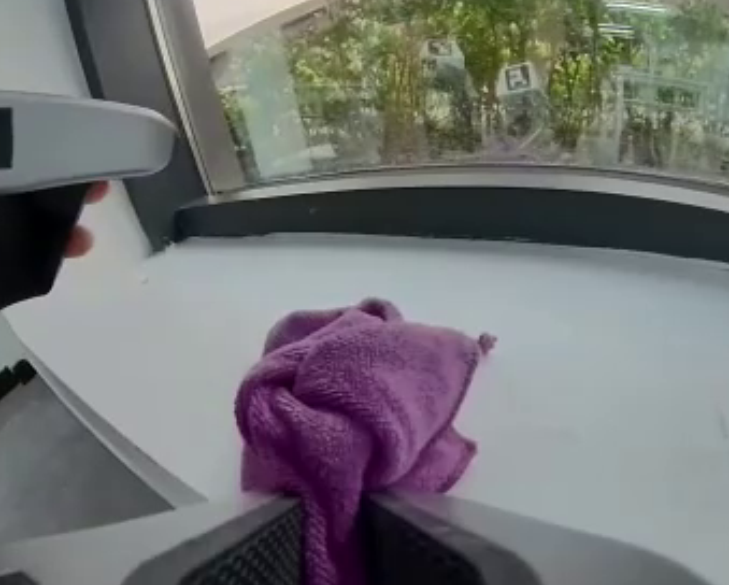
nearer to lens (point (207, 226) / point (280, 261)) = point (280, 261)
point (241, 207) distance from viewpoint (centimetres) = 41.9
point (179, 334) camera range (centimetres) = 26.9
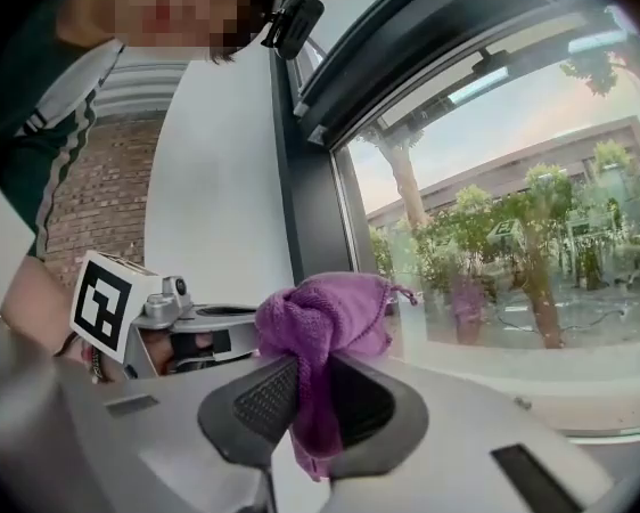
nearer to lens (point (244, 143) / point (229, 291)) = point (229, 291)
point (183, 263) distance from viewpoint (centimetres) = 24.5
point (445, 194) camera range (centimetres) = 21.2
